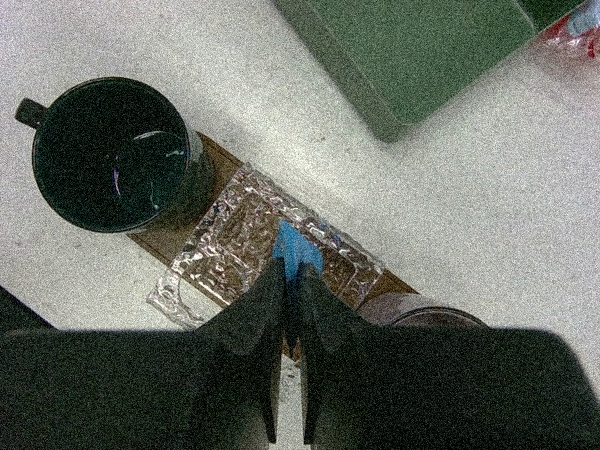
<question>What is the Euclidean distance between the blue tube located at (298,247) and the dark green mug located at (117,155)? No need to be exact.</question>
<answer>Around 204 mm, point to point.</answer>
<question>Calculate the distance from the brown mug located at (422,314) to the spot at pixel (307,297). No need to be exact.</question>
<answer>roughly 126 mm</answer>
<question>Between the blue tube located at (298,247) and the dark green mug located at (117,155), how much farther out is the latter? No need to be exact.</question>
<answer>Estimated 138 mm.</answer>
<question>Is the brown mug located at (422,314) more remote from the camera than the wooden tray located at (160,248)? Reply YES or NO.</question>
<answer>NO</answer>
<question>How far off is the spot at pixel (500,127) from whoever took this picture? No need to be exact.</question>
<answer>Around 323 mm.</answer>
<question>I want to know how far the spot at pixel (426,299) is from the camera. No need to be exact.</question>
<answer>Approximately 230 mm.</answer>
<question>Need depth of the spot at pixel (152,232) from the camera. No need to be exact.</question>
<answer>Somewhere near 288 mm.</answer>
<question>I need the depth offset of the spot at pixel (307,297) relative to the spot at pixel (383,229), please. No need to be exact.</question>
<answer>Depth difference is -215 mm.</answer>
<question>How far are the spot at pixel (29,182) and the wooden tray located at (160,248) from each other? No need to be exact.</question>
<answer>Roughly 138 mm in a straight line.</answer>
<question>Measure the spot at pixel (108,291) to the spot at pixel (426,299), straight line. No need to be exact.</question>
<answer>It's about 255 mm.</answer>
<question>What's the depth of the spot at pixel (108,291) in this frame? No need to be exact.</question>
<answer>Around 312 mm.</answer>
